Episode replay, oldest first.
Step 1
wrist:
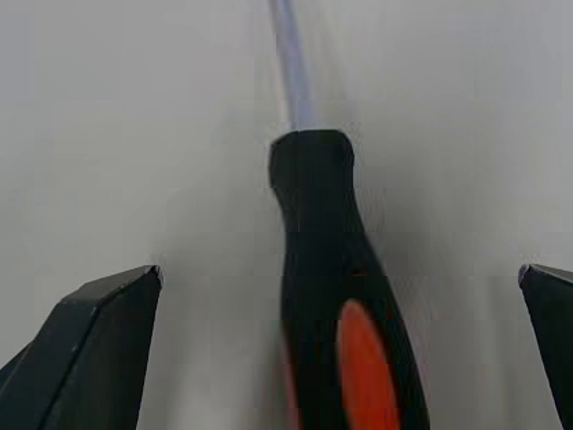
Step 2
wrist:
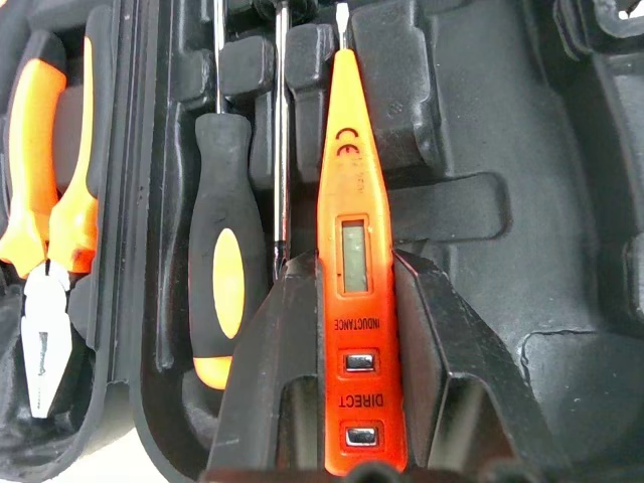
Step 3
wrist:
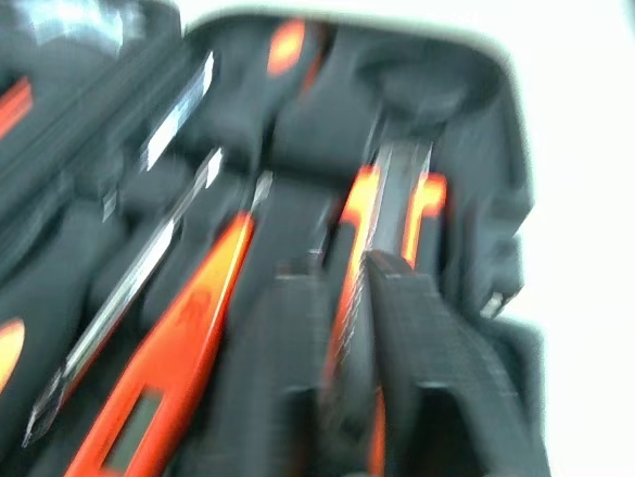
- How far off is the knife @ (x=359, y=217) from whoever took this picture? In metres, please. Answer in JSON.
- {"answer_m": 0.125}
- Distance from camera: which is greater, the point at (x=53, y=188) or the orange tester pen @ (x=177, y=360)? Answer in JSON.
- {"answer": "point at (x=53, y=188)"}
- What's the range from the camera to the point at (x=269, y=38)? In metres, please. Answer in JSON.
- {"answer_m": 0.195}
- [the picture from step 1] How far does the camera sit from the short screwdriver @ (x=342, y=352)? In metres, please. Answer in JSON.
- {"answer_m": 0.095}
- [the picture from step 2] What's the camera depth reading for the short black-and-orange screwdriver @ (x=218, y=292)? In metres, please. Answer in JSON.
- {"answer_m": 0.110}
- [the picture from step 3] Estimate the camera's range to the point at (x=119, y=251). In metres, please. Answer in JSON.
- {"answer_m": 0.116}
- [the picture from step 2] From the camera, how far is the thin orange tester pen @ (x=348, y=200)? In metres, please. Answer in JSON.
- {"answer_m": 0.095}
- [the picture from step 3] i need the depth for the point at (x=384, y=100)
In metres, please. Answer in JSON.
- {"answer_m": 0.170}
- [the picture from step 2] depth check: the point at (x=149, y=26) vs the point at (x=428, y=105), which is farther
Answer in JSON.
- {"answer": "point at (x=149, y=26)"}
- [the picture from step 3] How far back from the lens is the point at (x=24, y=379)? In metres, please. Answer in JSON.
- {"answer_m": 0.095}
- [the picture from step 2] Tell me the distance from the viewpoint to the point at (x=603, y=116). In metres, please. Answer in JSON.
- {"answer_m": 0.090}
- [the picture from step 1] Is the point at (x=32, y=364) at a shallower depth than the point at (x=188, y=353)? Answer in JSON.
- {"answer": true}
